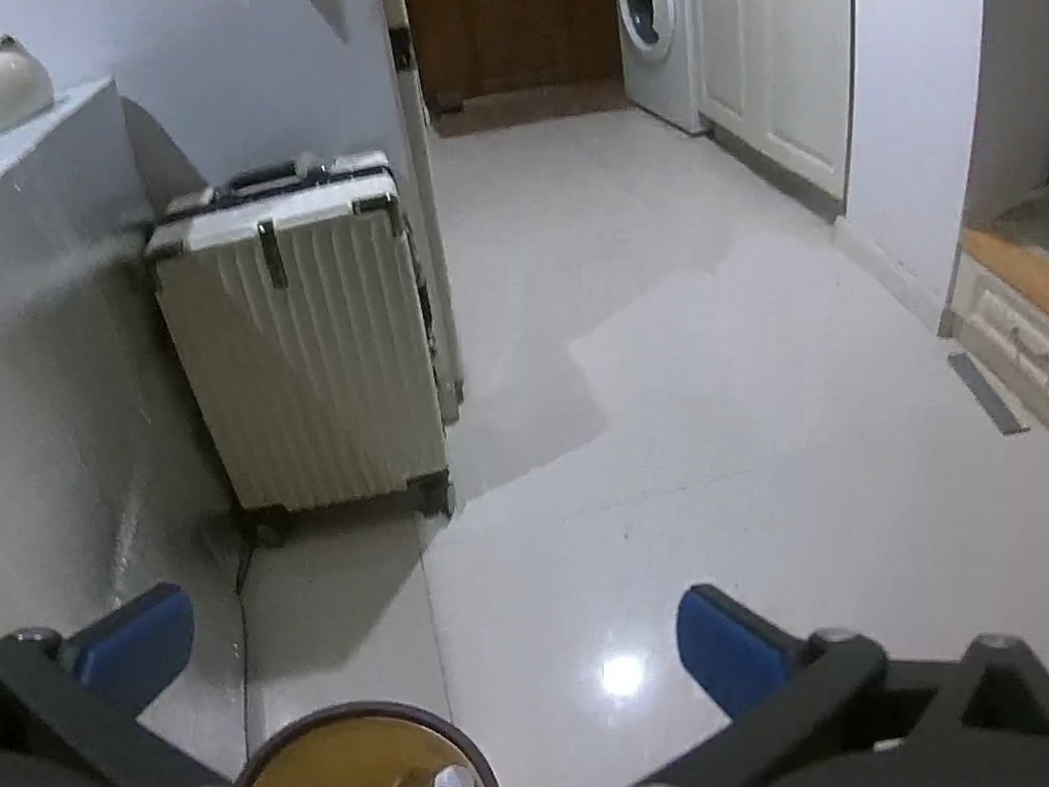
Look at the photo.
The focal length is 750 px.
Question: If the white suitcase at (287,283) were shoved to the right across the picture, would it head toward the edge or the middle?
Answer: the middle

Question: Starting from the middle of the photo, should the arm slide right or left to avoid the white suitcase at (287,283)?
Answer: right

